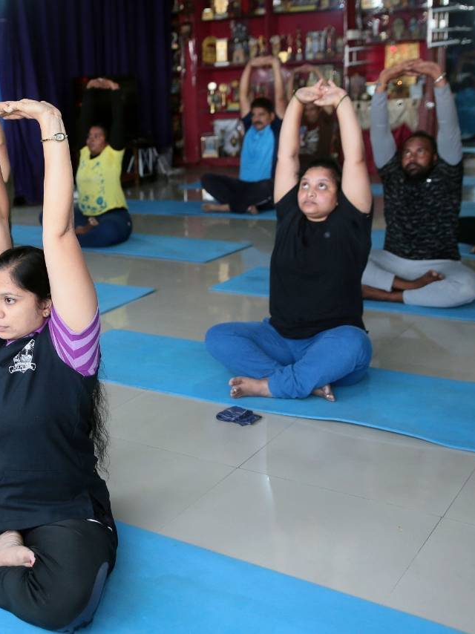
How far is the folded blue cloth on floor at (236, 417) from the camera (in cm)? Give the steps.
Edge pixels: (219, 411), (260, 420)
True span ≈ 14.0 cm
Apparent span = √((260 - 219)² + (420 - 411)²) = 42 px
Focal length ≈ 860 px
Depth = focal length · true span / apparent span = 860 · 14.0 / 42 = 286.7 cm
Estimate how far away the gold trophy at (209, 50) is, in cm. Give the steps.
Edge pixels: (208, 36), (208, 65)
True span ≈ 33.1 cm
Apparent span = 65 - 36 = 29 px
Depth = focal length · true span / apparent span = 860 · 33.1 / 29 = 981.6 cm
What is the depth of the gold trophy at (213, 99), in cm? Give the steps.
Edge pixels: (212, 81), (214, 113)
True span ≈ 36.4 cm
Apparent span = √((214 - 212)² + (113 - 81)²) = 32 px
Depth = focal length · true span / apparent span = 860 · 36.4 / 32 = 978.2 cm
